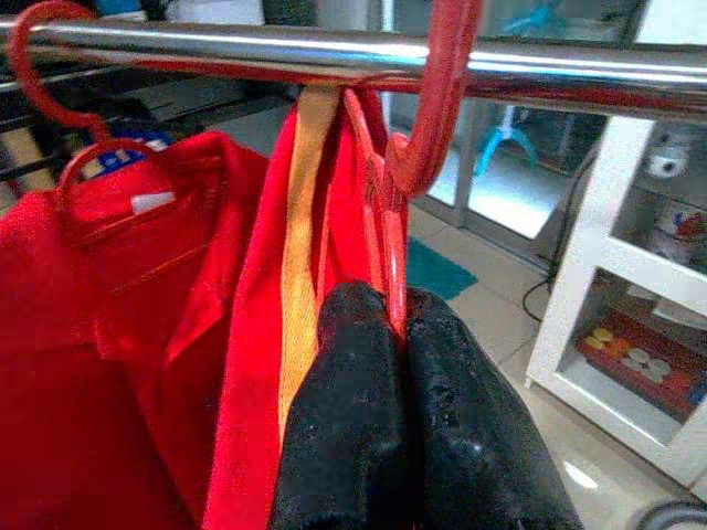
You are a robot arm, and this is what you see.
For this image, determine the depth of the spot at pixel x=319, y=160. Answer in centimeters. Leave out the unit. 17.6
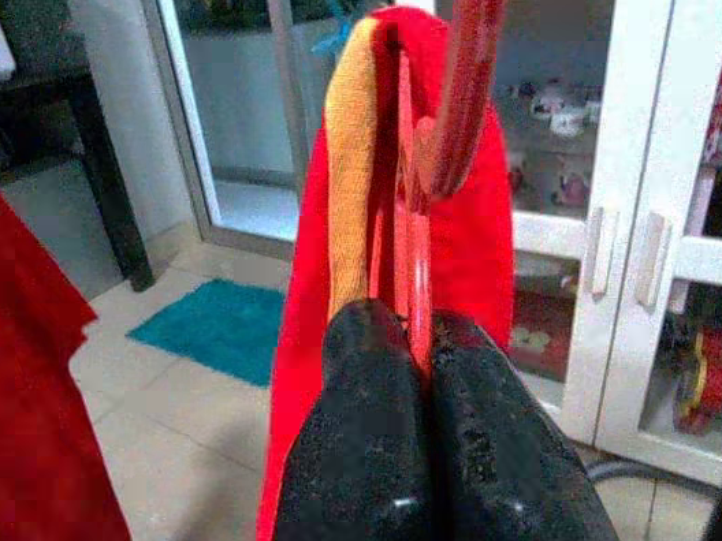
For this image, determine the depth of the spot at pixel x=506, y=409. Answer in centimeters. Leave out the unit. 6.6
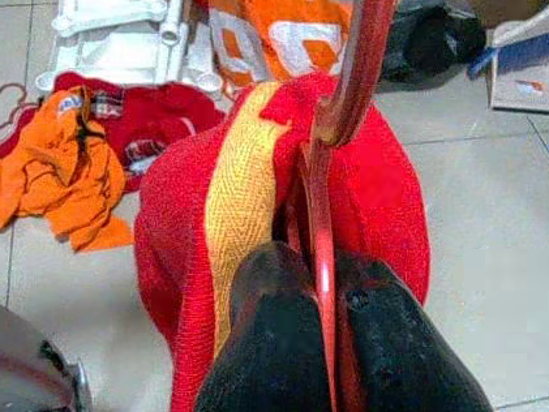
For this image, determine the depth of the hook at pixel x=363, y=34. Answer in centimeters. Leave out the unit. 5.8
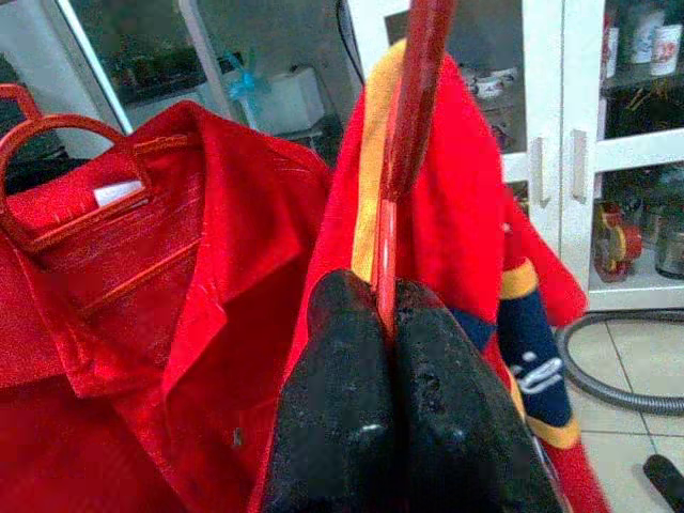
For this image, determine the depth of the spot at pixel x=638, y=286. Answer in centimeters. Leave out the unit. 89.9
